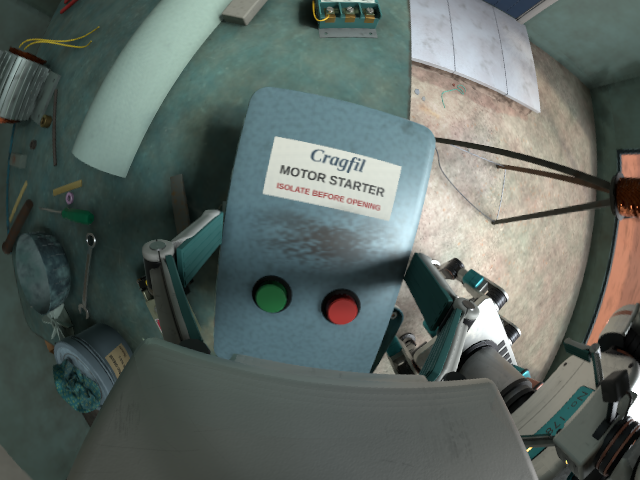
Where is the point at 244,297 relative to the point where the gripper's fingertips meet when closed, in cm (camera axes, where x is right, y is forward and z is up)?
(-5.6, 0.8, -3.7)

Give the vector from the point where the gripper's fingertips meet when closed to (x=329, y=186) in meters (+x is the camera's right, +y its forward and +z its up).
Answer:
(0.007, -0.005, 0.042)

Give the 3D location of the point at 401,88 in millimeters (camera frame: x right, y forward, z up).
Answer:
(107, 279, 200)

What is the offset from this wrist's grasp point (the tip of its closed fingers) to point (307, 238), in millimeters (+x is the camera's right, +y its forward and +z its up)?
(-8, 1, 7)

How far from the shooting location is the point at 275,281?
177 millimetres

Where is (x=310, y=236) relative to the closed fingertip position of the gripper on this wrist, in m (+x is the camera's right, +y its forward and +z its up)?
(-0.006, 0.000, 0.009)

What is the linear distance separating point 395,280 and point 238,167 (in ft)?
0.460

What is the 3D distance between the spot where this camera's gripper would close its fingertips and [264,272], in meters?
0.043

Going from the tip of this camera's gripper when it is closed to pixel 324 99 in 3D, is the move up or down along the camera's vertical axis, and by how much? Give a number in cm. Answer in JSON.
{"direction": "up", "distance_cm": 10.3}

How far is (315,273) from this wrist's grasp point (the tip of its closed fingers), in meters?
0.019

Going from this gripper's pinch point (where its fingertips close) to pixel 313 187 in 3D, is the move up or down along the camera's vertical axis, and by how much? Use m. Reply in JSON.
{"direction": "up", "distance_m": 0.041}

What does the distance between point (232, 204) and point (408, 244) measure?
0.129m

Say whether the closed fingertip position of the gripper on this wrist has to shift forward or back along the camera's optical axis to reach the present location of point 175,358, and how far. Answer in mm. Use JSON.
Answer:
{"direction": "back", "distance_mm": 129}

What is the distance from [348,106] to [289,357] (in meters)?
0.198

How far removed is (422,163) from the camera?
167 mm

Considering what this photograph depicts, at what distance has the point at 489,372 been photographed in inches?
20.86

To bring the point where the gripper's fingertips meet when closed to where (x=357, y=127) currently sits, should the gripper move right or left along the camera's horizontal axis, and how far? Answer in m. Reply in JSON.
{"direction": "right", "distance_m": 0.027}

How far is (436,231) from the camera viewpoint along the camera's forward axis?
1152 millimetres

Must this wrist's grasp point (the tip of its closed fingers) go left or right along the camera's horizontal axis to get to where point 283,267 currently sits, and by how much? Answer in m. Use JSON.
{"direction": "left", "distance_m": 0.025}

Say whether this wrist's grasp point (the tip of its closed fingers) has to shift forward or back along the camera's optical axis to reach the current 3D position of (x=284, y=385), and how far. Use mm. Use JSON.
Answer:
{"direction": "back", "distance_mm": 127}
